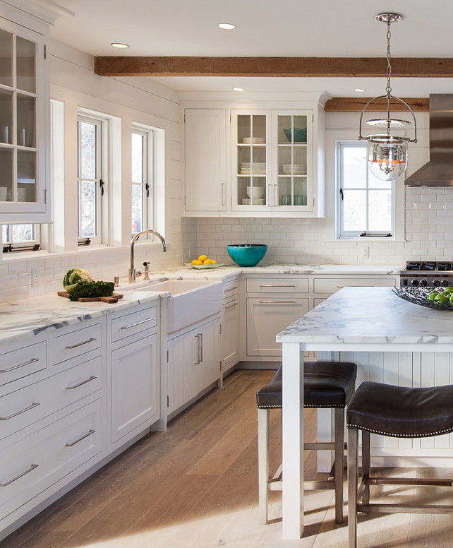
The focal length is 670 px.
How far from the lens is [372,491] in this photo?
3.36 m

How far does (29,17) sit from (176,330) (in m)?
2.12

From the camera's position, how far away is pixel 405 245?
22.1ft

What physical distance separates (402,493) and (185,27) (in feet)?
9.64

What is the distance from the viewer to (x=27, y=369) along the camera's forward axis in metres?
2.88

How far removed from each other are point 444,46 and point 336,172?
2401mm

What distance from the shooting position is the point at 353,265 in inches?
260

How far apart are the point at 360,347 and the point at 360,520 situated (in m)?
0.88

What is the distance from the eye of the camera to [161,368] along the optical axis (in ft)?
14.4

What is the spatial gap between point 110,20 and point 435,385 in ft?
9.17

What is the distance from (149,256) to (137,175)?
736mm

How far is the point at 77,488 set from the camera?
3.44m

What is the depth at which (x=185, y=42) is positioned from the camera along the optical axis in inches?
177

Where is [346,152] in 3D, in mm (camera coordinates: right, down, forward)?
(1225, -1233, 6852)

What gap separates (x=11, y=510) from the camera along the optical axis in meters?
2.77

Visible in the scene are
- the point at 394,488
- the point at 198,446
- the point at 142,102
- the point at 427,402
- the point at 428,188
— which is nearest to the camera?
the point at 427,402

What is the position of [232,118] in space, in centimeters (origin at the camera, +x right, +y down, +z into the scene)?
(6, -146, 636)

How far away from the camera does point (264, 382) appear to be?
5758mm

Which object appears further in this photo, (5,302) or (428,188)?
(428,188)

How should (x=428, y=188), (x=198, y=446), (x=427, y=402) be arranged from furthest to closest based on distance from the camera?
(x=428, y=188) > (x=198, y=446) > (x=427, y=402)

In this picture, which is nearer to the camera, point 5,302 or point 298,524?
point 298,524

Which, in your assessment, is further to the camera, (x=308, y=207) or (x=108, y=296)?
(x=308, y=207)

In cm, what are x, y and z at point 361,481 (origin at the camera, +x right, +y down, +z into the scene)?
(65, 99, 322)
